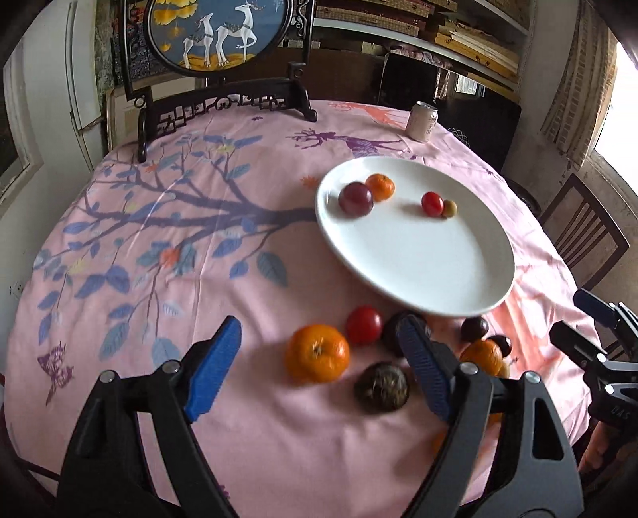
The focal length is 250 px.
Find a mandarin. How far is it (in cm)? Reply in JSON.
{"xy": [379, 187], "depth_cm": 28.8}
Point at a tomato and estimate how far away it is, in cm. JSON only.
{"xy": [364, 325], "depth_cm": 17.7}
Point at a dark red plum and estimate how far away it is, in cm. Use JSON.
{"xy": [355, 199], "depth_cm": 25.6}
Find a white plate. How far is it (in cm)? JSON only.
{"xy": [419, 271], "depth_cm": 24.0}
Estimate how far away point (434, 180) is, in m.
0.335
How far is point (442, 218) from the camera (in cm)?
30.2
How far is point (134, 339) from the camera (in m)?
0.161
